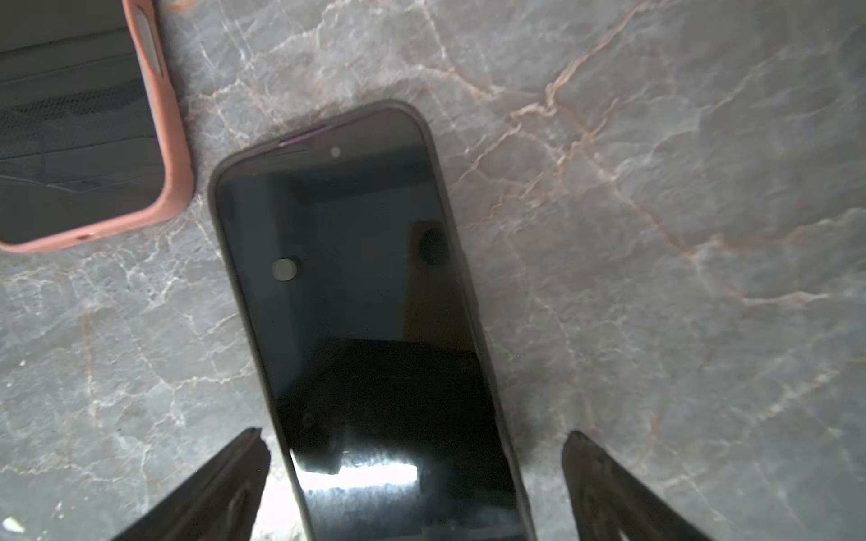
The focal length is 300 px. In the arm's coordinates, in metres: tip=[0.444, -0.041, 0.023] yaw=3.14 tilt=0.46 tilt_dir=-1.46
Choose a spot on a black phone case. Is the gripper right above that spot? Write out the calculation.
Black phone case: at (356, 304)
Spot straight below the gripper: (420, 433)
Error right in the image ≈ -0.020 m
Error up in the image ≈ 0.040 m
Image right, in the arm's axes = (cos(yaw), sin(yaw)) = (cos(3.14), sin(3.14)) = (-1.000, 0.002)
Image up, in the arm's axes = (-sin(yaw), cos(yaw)) = (-0.002, -1.000)
Move = error right * image right + error up * image up = -0.020 * (-1.000, 0.002) + 0.040 * (-0.002, -1.000) = (0.020, -0.040) m
Target = tip + move = (0.444, -0.041) + (0.020, -0.040) = (0.464, -0.081) m
Length of the move = sqrt(0.020^2 + (-0.040)^2) = 0.045 m
Lined up (within 0.02 m)? 0.045 >= 0.02, so no
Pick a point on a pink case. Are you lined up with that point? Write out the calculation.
Pink case: at (70, 140)
Spot straight below the gripper: (420, 433)
Error right in the image ≈ -0.115 m
Error up in the image ≈ 0.090 m
Image right, in the arm's axes = (cos(yaw), sin(yaw)) = (cos(3.14), sin(3.14)) = (-1.000, 0.002)
Image up, in the arm's axes = (-sin(yaw), cos(yaw)) = (-0.002, -1.000)
Move = error right * image right + error up * image up = -0.115 * (-1.000, 0.002) + 0.090 * (-0.002, -1.000) = (0.115, -0.090) m
Target = tip + move = (0.444, -0.041) + (0.115, -0.090) = (0.559, -0.131) m
Length of the move = sqrt(0.115^2 + (-0.090)^2) = 0.146 m
Lined up (within 0.02 m)? 0.146 >= 0.02, so no
